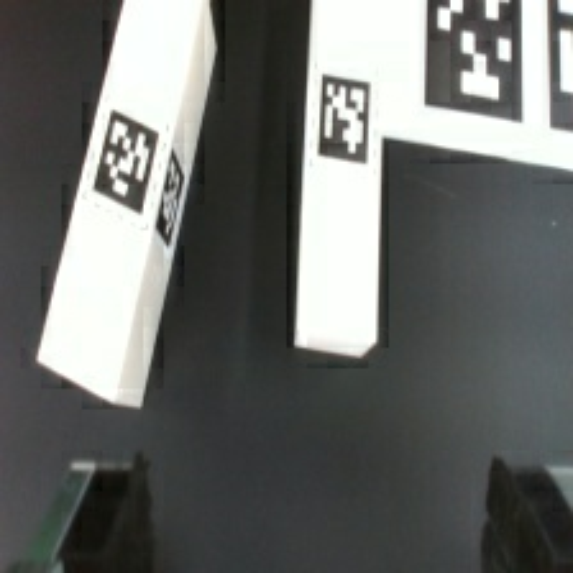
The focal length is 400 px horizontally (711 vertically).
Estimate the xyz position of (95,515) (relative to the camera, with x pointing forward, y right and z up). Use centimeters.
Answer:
(7.2, -3.5, -2.3)

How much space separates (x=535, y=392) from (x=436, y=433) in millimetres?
47

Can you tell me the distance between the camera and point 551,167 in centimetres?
19.4

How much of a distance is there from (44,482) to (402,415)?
155 mm

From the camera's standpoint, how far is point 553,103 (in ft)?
0.650

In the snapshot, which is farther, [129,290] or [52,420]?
[52,420]

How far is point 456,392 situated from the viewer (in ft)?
0.592

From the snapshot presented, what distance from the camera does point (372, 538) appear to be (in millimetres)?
172

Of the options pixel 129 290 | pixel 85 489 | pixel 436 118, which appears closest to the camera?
pixel 85 489

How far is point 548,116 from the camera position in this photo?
7.77 inches

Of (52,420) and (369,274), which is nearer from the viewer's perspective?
(369,274)

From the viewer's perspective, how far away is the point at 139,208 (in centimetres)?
15.7

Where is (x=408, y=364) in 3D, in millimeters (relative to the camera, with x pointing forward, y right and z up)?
(181, 53, -21)

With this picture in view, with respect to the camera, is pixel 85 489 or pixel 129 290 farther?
pixel 129 290

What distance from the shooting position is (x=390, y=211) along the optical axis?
0.623 feet

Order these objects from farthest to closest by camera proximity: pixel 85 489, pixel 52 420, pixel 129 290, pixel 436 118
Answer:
pixel 436 118 > pixel 52 420 > pixel 129 290 > pixel 85 489

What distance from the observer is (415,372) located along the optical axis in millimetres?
181

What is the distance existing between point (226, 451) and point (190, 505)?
0.019 metres

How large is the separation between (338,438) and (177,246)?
0.288 feet

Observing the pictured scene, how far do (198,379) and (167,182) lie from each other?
1.97 inches

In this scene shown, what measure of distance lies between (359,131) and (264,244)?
0.052 metres

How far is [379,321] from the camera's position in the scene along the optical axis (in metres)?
0.184

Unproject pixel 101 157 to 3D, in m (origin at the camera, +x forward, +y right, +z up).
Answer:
(0.159, -0.074, 0.028)
